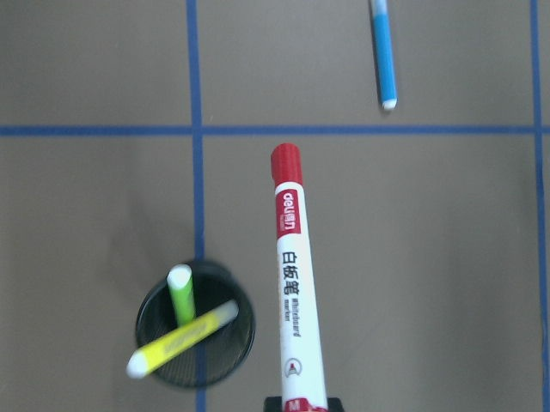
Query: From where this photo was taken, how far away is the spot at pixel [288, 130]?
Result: 16.3 in
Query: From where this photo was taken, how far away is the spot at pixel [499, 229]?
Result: 17.8 in
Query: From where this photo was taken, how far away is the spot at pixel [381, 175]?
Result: 16.9 in
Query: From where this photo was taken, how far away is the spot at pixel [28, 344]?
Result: 14.3 in
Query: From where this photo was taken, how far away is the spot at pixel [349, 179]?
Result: 16.7 in
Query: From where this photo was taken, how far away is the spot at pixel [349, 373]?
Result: 16.4 in
